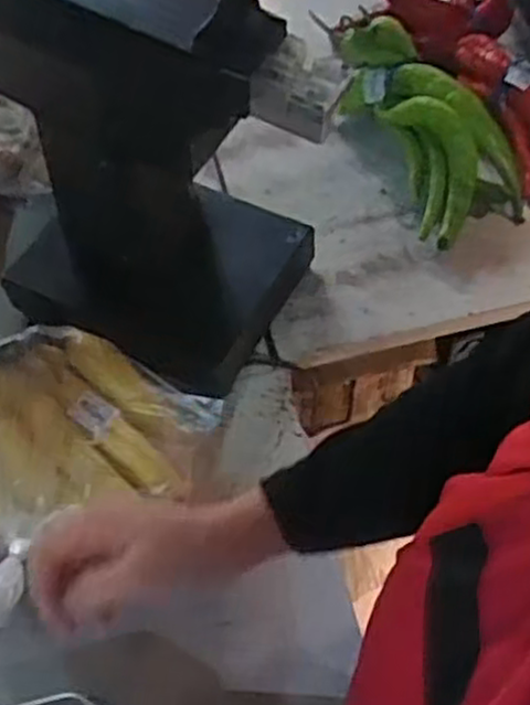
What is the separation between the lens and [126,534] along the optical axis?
47.9cm

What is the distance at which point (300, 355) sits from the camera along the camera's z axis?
0.889 m

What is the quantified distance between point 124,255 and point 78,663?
396mm

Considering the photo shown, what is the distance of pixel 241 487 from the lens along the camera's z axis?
79.2cm

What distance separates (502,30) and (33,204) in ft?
1.951

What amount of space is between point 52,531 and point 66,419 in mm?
305

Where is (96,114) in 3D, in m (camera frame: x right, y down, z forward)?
(-0.133, -0.189, 0.704)

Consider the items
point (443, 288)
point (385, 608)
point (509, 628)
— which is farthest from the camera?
point (443, 288)

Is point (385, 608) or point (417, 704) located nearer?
point (417, 704)

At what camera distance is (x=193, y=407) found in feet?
2.575

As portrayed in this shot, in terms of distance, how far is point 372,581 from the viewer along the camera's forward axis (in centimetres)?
67.6

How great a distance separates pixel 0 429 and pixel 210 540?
1.054 feet

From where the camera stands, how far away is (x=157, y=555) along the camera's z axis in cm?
48.3

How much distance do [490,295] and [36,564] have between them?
1.963 ft

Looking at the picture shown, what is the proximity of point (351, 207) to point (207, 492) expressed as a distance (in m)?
0.409

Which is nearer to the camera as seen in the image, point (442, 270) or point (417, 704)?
point (417, 704)

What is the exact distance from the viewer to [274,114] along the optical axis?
62.2cm

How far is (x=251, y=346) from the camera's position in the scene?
893 millimetres

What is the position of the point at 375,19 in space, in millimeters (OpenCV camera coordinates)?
(131, -384, 1001)

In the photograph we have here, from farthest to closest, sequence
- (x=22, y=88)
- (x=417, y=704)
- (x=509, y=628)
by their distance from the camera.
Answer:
1. (x=22, y=88)
2. (x=417, y=704)
3. (x=509, y=628)

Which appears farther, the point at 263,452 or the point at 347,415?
the point at 347,415

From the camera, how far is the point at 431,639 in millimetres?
344

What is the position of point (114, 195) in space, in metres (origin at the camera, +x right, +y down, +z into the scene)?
(-0.142, -0.147, 0.830)
